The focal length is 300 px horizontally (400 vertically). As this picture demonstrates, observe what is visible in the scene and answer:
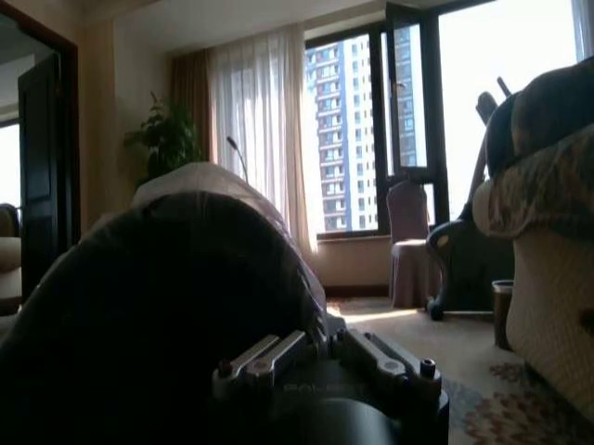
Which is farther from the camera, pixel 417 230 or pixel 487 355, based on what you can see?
pixel 417 230

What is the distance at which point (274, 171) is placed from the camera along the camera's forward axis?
3445 millimetres

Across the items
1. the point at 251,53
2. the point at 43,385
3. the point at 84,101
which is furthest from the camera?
the point at 251,53

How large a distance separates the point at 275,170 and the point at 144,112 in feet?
4.839

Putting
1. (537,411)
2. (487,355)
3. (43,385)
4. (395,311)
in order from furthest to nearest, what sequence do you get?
(395,311), (487,355), (537,411), (43,385)

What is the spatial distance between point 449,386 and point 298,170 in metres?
2.415

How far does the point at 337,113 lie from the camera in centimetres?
347.2

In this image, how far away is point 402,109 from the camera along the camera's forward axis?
314.3cm

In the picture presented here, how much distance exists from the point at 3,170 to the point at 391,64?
5.462 metres

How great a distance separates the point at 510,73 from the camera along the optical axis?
9.815 ft

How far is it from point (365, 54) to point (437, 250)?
2.004 m

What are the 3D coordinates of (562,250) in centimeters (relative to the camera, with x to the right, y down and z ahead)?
(83.3, 5.2, 94.6)

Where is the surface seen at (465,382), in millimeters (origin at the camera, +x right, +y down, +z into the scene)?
(686, 477, 1239)

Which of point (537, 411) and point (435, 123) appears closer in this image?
point (537, 411)

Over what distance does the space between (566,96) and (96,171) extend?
3.450 m

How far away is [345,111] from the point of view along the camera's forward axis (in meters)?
3.458

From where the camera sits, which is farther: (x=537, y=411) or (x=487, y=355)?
(x=487, y=355)

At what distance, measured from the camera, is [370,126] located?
11.170ft

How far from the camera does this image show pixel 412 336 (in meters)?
1.839

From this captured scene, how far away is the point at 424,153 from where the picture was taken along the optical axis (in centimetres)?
322.0

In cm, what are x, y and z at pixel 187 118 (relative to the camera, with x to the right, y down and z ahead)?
(-108.6, -80.0, 290.1)

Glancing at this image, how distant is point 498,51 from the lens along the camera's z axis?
3058 mm

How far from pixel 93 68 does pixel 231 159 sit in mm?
1494
